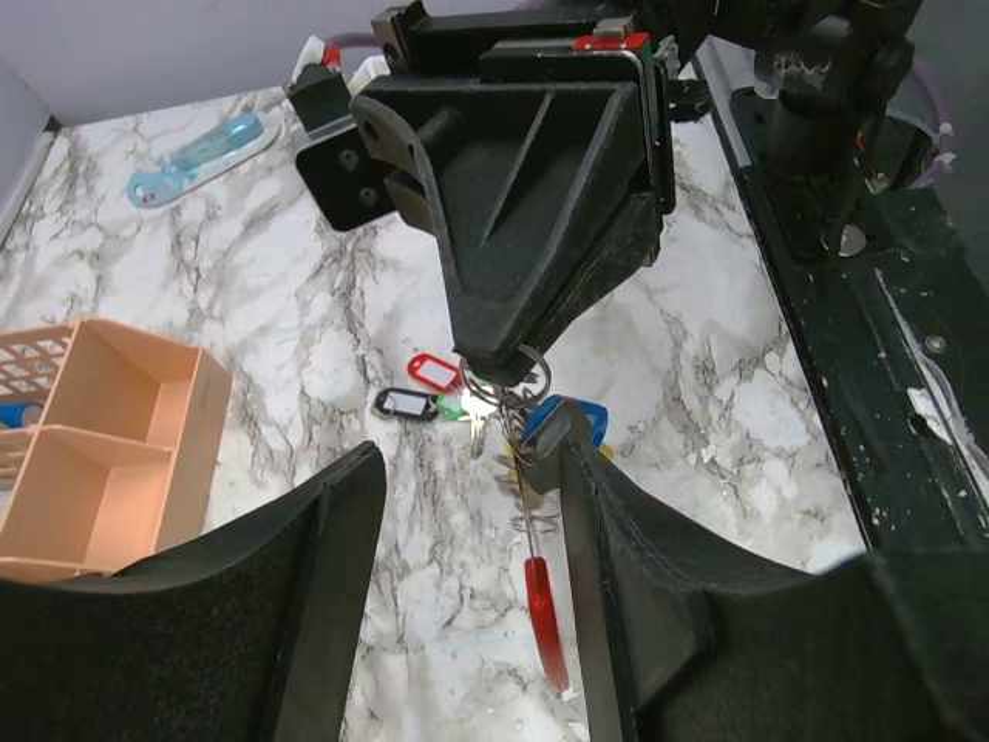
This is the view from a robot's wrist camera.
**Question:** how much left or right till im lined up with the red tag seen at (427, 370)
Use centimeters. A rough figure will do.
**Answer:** Probably 4 centimeters to the left.

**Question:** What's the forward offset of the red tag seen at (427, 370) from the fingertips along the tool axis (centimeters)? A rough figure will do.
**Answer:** The red tag seen at (427, 370) is 21 centimeters ahead.

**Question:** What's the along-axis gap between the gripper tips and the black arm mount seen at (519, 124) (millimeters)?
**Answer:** 86 millimeters.

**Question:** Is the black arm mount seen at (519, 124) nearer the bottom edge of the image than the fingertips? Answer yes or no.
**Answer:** No.

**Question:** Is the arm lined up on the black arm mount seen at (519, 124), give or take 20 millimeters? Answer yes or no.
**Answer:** no

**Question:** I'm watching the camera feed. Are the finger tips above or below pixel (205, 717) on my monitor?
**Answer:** In the photo, the finger tips are above pixel (205, 717).

